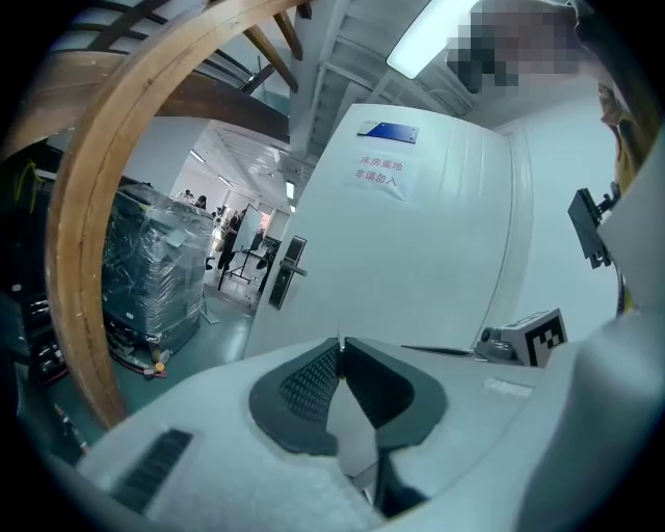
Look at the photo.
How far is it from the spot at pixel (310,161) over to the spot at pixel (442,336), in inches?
100.4
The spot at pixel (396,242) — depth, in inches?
21.4
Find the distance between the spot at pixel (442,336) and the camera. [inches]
17.9
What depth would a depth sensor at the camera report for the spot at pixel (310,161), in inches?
82.7
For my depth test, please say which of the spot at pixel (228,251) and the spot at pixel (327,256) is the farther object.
spot at pixel (228,251)
